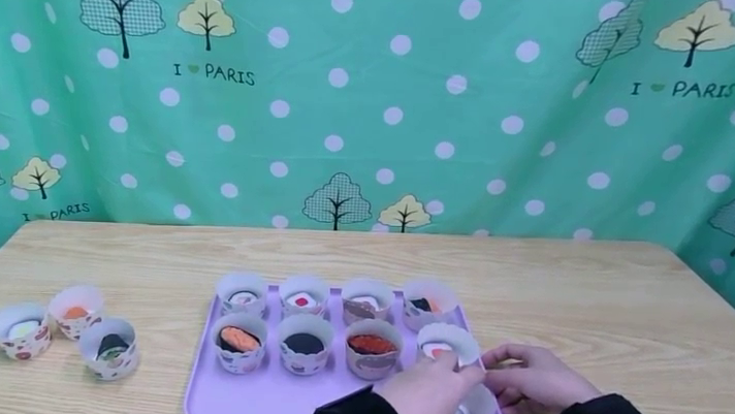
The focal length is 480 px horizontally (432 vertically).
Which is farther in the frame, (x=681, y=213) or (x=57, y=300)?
(x=681, y=213)

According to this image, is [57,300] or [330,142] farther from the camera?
[330,142]

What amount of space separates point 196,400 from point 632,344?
49.4 centimetres

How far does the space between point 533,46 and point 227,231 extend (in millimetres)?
499

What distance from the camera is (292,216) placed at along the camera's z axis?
74.5cm

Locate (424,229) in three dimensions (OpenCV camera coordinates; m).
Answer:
(0.085, 0.038, 0.776)

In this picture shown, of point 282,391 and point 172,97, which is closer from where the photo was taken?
point 282,391

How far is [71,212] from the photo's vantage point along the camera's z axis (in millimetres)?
741

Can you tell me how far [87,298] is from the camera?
52.0 cm

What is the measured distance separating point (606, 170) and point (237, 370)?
23.32 inches

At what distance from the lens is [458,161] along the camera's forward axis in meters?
0.719

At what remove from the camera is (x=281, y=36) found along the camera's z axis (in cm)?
60.0

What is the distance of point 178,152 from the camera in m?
0.671

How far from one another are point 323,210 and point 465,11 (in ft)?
1.142

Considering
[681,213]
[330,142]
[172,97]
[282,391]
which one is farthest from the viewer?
[681,213]

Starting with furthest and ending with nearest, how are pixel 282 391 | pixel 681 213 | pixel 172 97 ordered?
pixel 681 213
pixel 172 97
pixel 282 391

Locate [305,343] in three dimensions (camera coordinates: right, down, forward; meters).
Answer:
(-0.068, 0.165, 0.521)

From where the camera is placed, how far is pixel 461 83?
2.196ft

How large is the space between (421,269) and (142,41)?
19.69 inches

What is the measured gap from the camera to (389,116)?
2.232ft

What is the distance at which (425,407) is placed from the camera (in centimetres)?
37.7

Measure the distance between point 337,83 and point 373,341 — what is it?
1.197ft

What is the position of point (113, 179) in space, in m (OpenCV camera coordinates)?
(-0.393, -0.048, 0.690)
